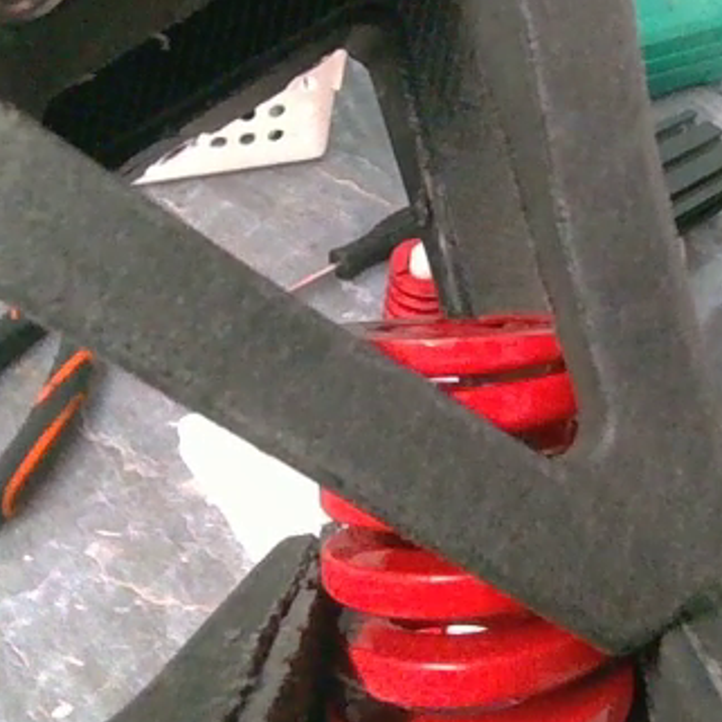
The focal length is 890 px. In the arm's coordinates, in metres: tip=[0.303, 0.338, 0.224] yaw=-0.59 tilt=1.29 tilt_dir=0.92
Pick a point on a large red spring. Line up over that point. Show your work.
Large red spring: pixel (468, 707)
Spot straight below the gripper: (453, 596)
Error right in the image ~ -0.001 m
Error up in the image ~ -0.016 m
Image right, in the arm's axes = (cos(yaw), sin(yaw)) = (cos(-0.59), sin(-0.59)) = (0.831, -0.556)
Image up, in the arm's axes = (-sin(yaw), cos(yaw)) = (0.556, 0.831)
Move = error right * image right + error up * image up = -0.001 * (0.831, -0.556) + (-0.016) * (0.556, 0.831) = (-0.010, -0.013) m
Target = tip + move = (0.303, 0.338) + (-0.010, -0.013) = (0.293, 0.325) m
Distance to move = sqrt((-0.010)**2 + (-0.013)**2) = 0.016 m
Already lined up (within 0.02 m)? 0.016 < 0.02, so yes
